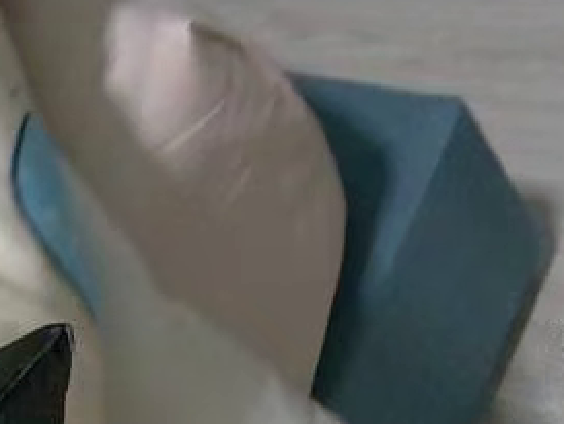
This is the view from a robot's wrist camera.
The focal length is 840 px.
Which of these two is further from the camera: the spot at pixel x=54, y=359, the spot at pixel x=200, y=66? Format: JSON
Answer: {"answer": "spot at pixel x=200, y=66"}
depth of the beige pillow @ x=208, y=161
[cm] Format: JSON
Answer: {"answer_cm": 34.0}
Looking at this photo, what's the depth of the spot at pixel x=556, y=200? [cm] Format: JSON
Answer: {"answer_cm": 65.2}
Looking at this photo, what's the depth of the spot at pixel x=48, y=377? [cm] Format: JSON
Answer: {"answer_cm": 10.2}
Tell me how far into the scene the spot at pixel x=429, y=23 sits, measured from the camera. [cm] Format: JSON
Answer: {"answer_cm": 83.1}
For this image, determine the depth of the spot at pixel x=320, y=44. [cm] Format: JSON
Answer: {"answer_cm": 88.9}
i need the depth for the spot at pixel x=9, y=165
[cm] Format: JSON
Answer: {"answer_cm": 23.9}
